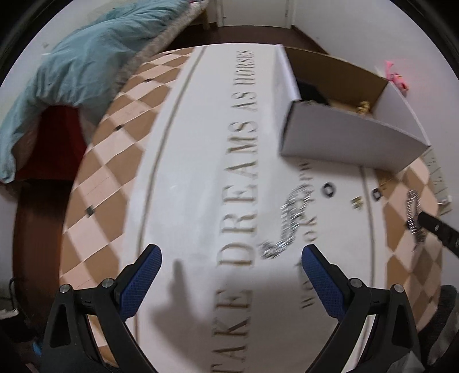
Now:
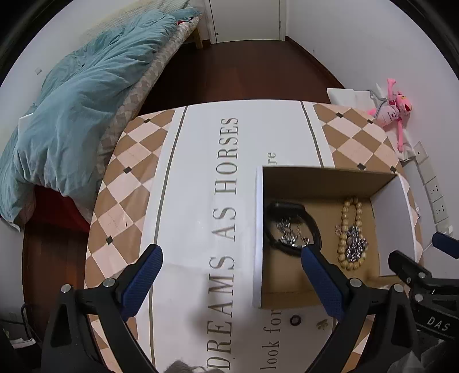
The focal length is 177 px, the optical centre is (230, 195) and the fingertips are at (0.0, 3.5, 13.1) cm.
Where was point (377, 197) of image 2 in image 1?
[377, 107]
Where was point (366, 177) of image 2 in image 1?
[370, 78]
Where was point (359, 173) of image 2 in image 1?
[363, 71]
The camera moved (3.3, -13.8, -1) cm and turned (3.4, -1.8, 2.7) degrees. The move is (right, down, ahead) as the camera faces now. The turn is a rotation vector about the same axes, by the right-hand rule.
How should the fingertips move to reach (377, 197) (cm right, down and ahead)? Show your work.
In image 1: (377, 107)
Lens distortion: too large to triangulate
Depth ~ 17.8 cm
Right of the camera ~ 20.1 cm
Down from the camera ~ 0.3 cm
Offset = (right, down, depth) - fingertips = (20.1, 0.3, 17.8) - (0.0, 3.5, 13.1) = (20.1, -3.2, 4.7) cm
If I closed now, would that point be between the fingertips? no
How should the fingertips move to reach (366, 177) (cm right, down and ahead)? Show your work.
In image 1: (370, 78)
Lens distortion: too large to triangulate
Depth ~ 15.4 cm
Right of the camera ~ 15.3 cm
Down from the camera ~ -1.9 cm
Offset = (right, down, depth) - fingertips = (15.3, -1.9, 15.4) - (0.0, 3.5, 13.1) = (15.3, -5.4, 2.3) cm
If I closed now, would that point be between the fingertips? no
